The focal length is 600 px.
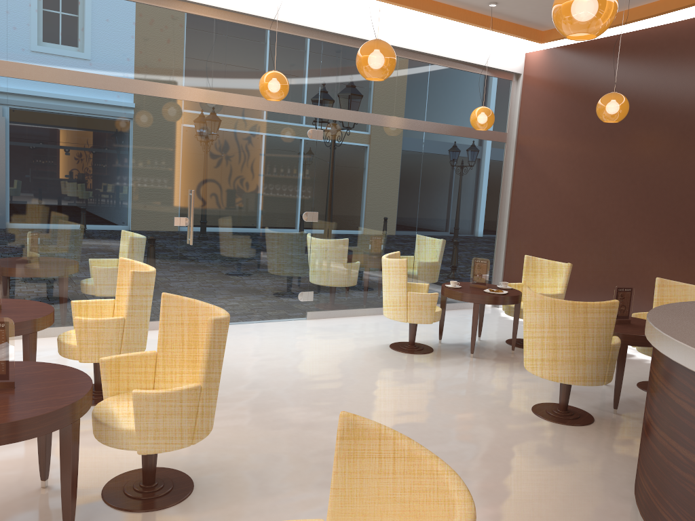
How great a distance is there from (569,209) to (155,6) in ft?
18.6

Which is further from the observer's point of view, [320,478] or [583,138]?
[583,138]

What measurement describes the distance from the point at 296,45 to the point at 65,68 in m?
2.52

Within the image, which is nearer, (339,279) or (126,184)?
(126,184)

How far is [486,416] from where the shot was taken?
15.4 feet

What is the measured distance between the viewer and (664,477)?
2919mm

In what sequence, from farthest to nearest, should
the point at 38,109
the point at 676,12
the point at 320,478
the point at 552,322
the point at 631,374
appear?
the point at 676,12 → the point at 631,374 → the point at 38,109 → the point at 552,322 → the point at 320,478

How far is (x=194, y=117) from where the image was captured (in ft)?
21.4

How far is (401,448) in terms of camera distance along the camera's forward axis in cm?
173

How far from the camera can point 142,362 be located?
3478 millimetres

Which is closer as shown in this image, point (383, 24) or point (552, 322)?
point (552, 322)

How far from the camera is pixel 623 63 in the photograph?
7433 mm

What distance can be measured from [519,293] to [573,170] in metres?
2.52

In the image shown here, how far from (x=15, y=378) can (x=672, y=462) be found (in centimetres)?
318

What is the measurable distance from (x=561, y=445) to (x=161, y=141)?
4.82 metres

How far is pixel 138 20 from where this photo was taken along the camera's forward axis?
608cm

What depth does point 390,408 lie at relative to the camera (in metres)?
4.72

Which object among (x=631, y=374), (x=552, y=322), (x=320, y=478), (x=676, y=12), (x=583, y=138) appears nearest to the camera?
(x=320, y=478)

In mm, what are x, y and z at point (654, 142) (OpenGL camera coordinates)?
(3606, 1391, -7067)

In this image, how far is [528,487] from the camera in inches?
141

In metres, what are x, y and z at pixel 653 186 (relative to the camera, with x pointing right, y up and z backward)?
(3.60, 0.86, -7.07)

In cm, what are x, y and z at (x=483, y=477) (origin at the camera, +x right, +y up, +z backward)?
(83, -133, -367)

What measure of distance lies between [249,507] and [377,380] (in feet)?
7.71
